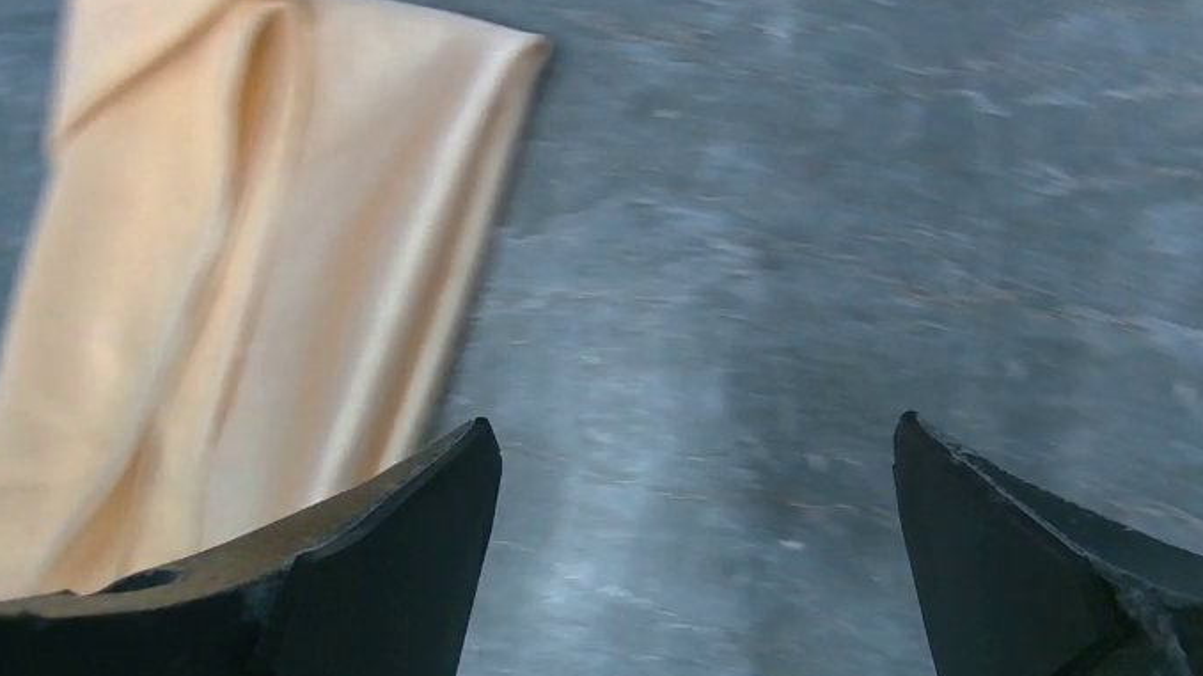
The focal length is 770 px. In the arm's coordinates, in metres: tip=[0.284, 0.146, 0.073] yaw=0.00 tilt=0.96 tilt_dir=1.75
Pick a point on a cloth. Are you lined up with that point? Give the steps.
Cloth: pixel (284, 125)
Where the gripper would land if it went straight down: (756, 423)
Offset right in the image ≈ -0.155 m
Offset up in the image ≈ 0.096 m
Image right, in the arm's axes = (cos(yaw), sin(yaw)) = (cos(0.00), sin(0.00)) = (1.000, 0.000)
Image up, in the arm's axes = (-sin(yaw), cos(yaw)) = (0.000, 1.000)
Move = offset right × image right + offset up × image up = -0.155 × (1.000, 0.000) + 0.096 × (0.000, 1.000) = (-0.155, 0.096) m
Goal = tip + move = (0.284, 0.146) + (-0.155, 0.096) = (0.129, 0.242) m
Distance to move = √((-0.155)² + 0.096²) = 0.182 m
Lined up (within 0.02 m)? 0.182 ≥ 0.02, so no
